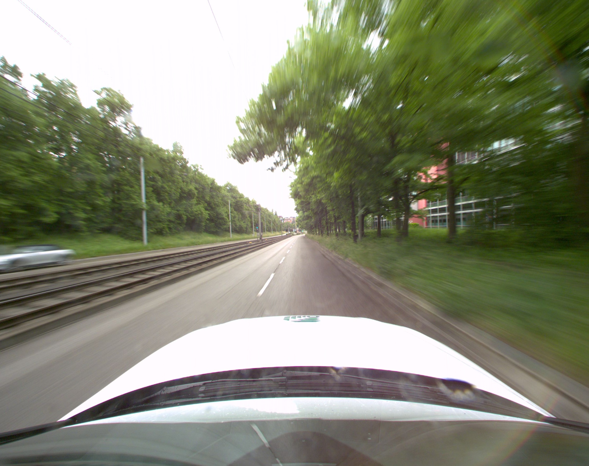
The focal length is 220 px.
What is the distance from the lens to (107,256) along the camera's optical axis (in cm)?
2009

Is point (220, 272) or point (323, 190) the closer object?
point (220, 272)

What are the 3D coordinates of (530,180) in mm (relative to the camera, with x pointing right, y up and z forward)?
(9806, 2142, 9338)

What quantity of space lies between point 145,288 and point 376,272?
6.69 m

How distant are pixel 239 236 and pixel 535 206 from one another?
6862cm

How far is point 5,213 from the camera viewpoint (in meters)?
15.1

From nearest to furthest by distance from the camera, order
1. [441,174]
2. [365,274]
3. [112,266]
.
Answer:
[365,274], [112,266], [441,174]

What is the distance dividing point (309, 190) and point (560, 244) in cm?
1146

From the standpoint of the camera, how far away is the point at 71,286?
7.20m

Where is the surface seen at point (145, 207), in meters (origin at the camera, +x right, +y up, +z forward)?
(-19.59, 3.09, 28.21)

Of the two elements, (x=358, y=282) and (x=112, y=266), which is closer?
(x=358, y=282)

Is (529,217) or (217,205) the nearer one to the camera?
(529,217)

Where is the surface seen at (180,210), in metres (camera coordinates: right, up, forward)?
(-20.86, 3.76, 38.97)

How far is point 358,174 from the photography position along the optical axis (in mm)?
7788

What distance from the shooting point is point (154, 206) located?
29.6m

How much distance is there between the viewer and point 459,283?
3418 millimetres

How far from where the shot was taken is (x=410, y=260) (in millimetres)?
5725

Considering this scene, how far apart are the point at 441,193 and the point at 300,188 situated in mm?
11091

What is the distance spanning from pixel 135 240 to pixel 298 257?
24.3m

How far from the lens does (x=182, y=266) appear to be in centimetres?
1127

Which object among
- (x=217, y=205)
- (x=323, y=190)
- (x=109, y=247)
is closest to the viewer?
(x=323, y=190)

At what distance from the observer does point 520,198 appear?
392 inches

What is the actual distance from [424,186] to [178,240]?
34954 millimetres
